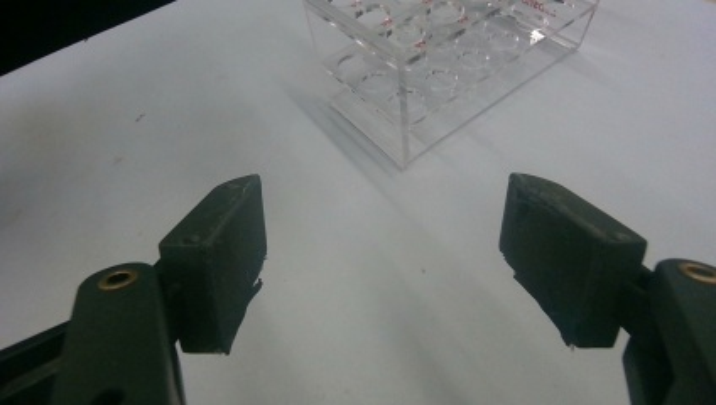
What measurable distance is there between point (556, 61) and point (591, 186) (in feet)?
0.33

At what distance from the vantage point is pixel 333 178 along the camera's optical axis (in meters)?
0.21

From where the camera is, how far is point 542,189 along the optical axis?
0.297 feet

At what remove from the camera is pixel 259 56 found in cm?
29.0

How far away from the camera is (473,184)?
0.20 meters

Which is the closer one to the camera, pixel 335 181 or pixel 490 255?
pixel 490 255

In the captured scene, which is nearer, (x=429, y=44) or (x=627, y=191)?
(x=429, y=44)

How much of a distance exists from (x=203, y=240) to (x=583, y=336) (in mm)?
82

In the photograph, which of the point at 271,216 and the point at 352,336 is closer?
the point at 352,336

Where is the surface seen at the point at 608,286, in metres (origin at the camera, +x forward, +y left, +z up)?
(0.073, -0.051, -0.017)

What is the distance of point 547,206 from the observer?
0.09m

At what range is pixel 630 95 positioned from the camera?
217 millimetres

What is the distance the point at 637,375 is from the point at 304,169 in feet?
0.60

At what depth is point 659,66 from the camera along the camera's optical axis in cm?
22.7

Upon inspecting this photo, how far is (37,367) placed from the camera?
6.1cm

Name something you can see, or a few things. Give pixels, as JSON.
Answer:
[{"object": "clear rack", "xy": [448, 59]}]

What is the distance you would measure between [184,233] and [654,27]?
320 millimetres

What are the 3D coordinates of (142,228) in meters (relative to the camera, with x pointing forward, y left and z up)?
(0.212, 0.124, -0.015)
